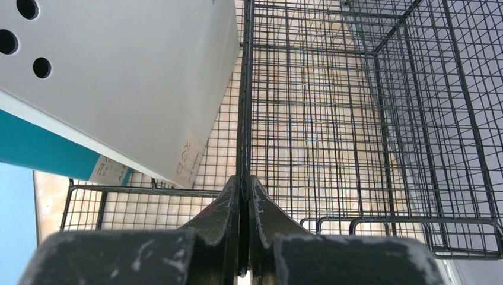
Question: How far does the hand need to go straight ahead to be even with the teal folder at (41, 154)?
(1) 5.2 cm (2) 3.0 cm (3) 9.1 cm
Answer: 1

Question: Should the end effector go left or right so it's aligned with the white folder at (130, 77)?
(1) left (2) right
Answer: 1

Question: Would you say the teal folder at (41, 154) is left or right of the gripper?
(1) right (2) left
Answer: 2

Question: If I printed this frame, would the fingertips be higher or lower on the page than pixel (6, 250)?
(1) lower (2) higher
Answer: 2

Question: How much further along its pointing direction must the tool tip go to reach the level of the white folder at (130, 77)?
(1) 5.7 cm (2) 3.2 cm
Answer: 1

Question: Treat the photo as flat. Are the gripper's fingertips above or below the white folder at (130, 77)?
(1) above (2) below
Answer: 2

